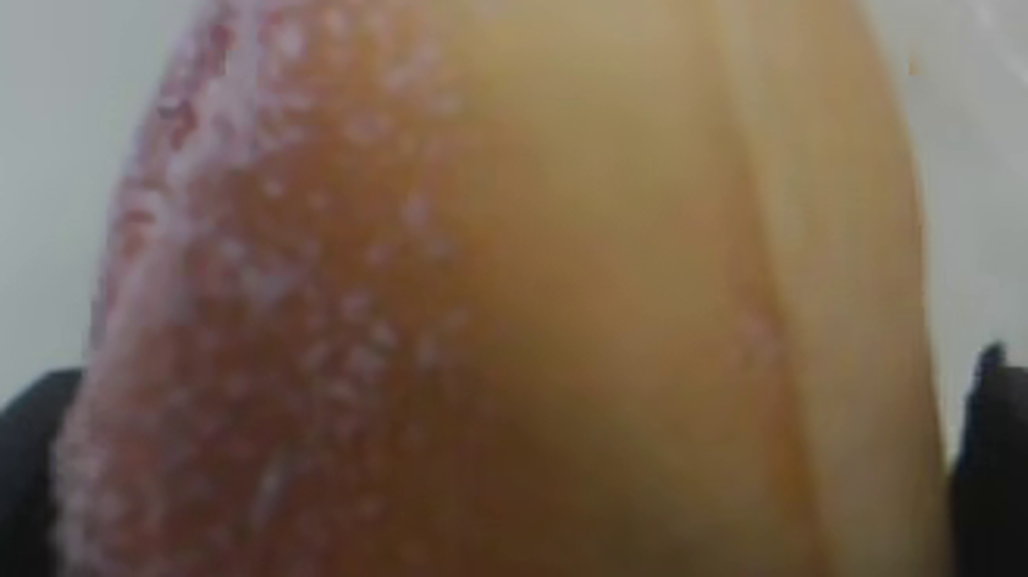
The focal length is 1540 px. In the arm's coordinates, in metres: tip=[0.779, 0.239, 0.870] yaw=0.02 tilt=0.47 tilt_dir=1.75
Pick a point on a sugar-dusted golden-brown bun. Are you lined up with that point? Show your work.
Sugar-dusted golden-brown bun: pixel (524, 343)
Where the gripper would land: (539, 478)
Error right in the picture ≈ 0.001 m
Error up in the picture ≈ 0.013 m
Picture right, in the arm's axes = (cos(yaw), sin(yaw)) = (cos(0.02), sin(0.02)) = (1.000, 0.020)
Picture up, in the arm's axes = (-sin(yaw), cos(yaw)) = (-0.020, 1.000)
Move = error right × picture right + error up × picture up = 0.001 × (1.000, 0.020) + 0.013 × (-0.020, 1.000) = (0.001, 0.013) m
Goal = tip + move = (0.779, 0.239) + (0.001, 0.013) = (0.780, 0.252) m
Length of the move = √(0.001² + 0.013²) = 0.013 m
Lined up (within 0.02 m)? 0.013 < 0.02, so yes
